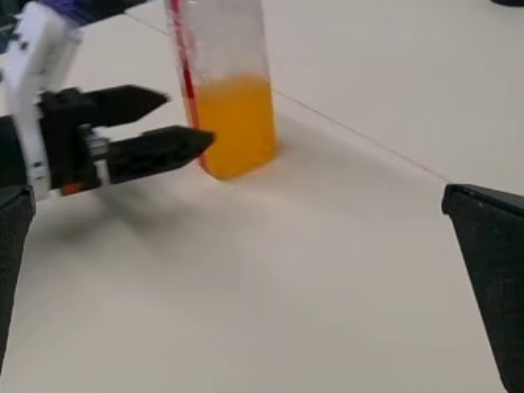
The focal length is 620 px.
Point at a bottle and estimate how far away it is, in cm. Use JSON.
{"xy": [214, 7], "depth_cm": 36.7}
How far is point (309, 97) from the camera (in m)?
0.502
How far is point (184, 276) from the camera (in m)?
0.349
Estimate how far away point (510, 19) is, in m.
0.561
